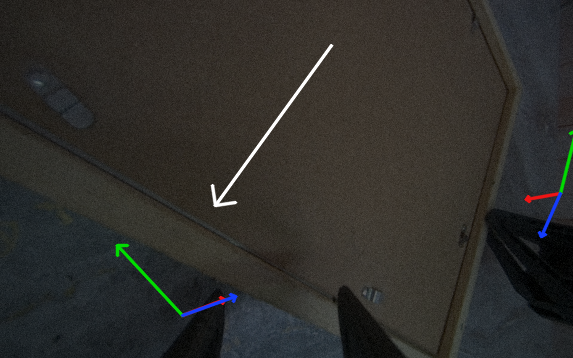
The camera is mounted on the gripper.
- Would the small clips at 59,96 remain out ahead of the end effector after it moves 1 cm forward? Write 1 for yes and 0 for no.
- 1
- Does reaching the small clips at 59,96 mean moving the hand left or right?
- left
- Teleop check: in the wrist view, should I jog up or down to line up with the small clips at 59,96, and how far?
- up 8.2 cm
